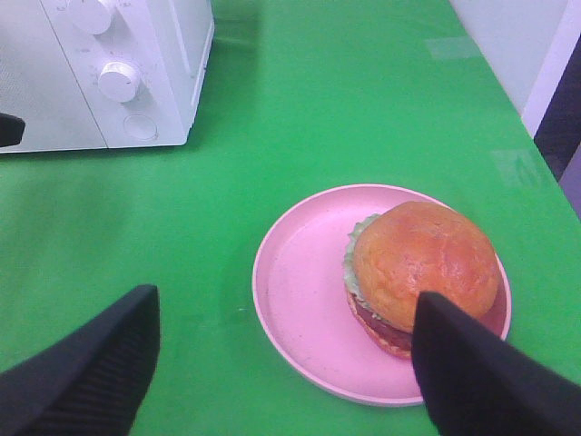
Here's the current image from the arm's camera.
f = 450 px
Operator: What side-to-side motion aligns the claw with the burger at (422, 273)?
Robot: 9 cm right
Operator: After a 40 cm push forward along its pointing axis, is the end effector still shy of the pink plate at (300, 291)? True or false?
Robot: False
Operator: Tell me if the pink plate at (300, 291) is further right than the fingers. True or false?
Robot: True
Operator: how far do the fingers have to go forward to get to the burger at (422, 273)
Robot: 17 cm
